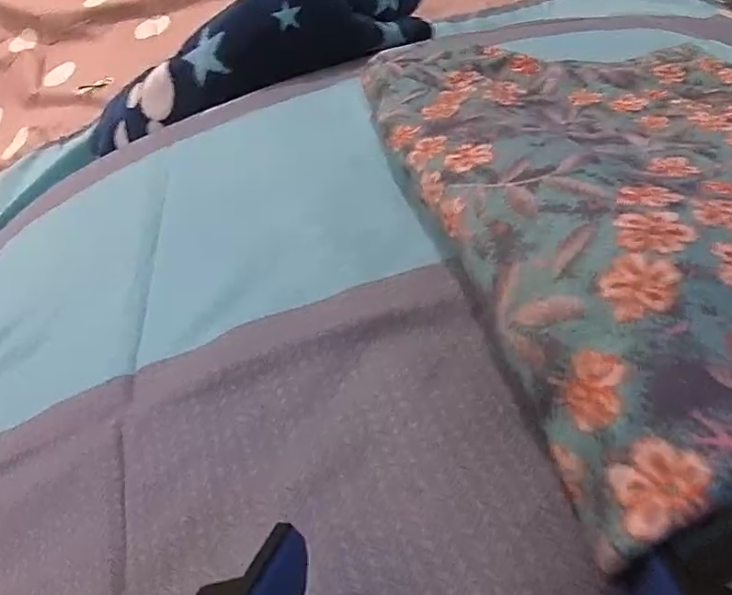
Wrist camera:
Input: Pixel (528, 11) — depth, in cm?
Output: about 76.8 cm
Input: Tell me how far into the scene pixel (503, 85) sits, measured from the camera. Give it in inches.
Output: about 10.5 in
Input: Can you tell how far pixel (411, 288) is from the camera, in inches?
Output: about 7.6 in
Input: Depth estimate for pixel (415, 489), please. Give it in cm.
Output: about 12.9 cm
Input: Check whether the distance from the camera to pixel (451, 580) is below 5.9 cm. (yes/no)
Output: no
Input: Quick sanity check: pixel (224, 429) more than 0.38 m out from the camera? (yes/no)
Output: no
